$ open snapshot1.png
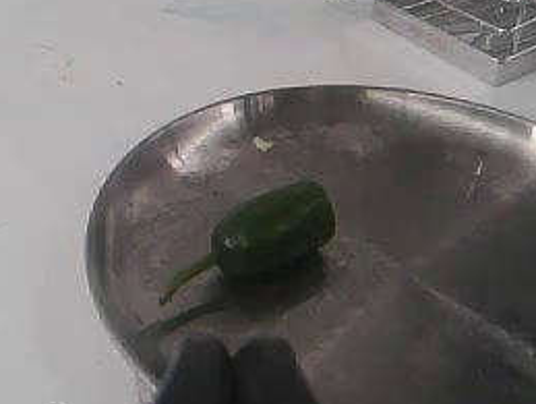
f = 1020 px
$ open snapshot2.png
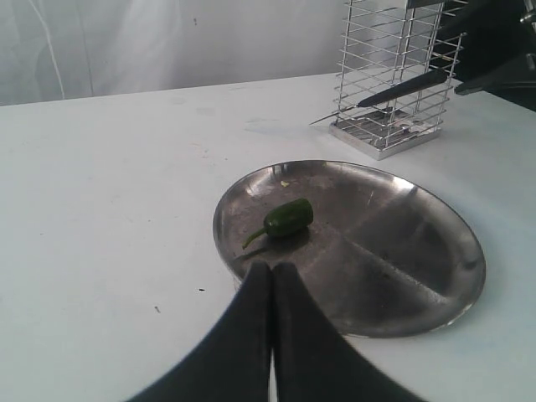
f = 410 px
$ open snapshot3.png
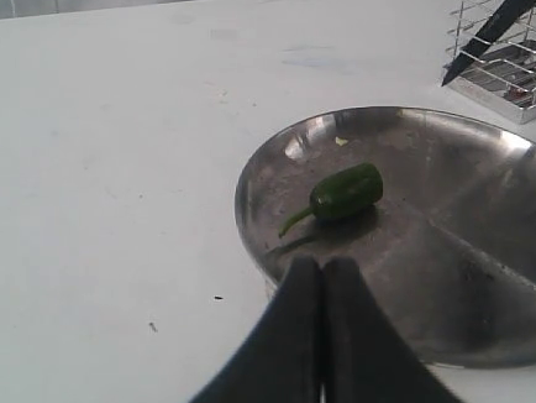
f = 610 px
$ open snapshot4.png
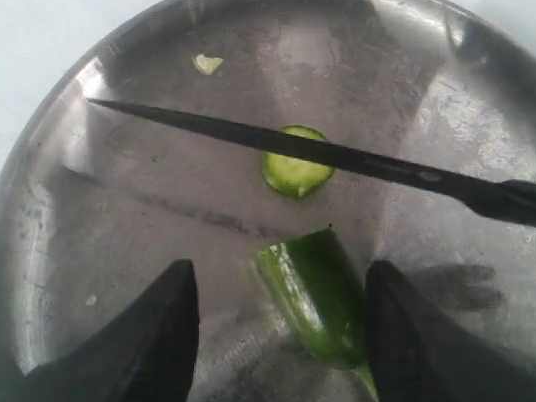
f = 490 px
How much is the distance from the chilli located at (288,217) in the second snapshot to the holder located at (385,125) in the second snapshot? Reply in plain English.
I'd say 29.5cm.

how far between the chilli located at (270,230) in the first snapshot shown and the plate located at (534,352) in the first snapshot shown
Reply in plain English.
Roughly 10.6cm.

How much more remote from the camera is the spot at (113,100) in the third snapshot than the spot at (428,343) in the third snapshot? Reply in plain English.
21.1cm more distance.

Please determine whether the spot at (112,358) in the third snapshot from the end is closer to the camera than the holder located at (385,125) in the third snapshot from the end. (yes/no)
Yes.

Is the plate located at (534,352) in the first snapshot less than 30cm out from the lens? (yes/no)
No.

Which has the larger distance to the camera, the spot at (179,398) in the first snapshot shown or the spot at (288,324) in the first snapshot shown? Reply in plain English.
The spot at (288,324) in the first snapshot shown is the more distant one.

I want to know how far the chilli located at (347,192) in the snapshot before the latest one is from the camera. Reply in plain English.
The depth is 39.0cm.

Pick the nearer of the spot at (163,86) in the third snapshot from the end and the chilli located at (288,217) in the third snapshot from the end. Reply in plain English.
Going with the chilli located at (288,217) in the third snapshot from the end.

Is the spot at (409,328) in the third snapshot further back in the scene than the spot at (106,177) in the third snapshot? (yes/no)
No.

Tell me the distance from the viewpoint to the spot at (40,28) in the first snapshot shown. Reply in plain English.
57.8cm from the camera.

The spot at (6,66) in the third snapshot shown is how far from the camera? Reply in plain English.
58.3cm from the camera.

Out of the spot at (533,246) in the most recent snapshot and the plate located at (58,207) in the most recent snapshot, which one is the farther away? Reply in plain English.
The spot at (533,246) in the most recent snapshot is the farther one.

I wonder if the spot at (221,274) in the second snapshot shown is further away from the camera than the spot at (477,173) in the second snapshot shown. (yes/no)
No.

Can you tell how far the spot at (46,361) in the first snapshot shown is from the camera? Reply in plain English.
Approximately 35.3cm.

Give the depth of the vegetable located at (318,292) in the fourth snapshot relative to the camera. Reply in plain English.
The depth is 15.4cm.

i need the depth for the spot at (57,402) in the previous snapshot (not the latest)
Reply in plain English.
That's 29.2cm.

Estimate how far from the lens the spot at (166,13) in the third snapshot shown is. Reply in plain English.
Around 71.8cm.

